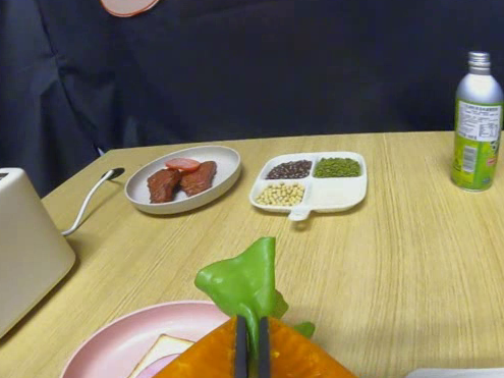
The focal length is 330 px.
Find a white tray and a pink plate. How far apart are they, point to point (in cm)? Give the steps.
White tray: at (333, 194), depth ≈ 42.5 cm
Pink plate: at (103, 362), depth ≈ 22.7 cm
Difference in the image plane ≈ 28.1 cm
Depth difference = 42.5 - 22.7 = 19.8 cm
Distance = √(difference in the image plane² + depth difference²) = √(28.1² + 19.8²) = 34.4 cm
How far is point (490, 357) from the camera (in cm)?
17.9
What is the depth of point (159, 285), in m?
0.347
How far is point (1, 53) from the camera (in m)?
0.752
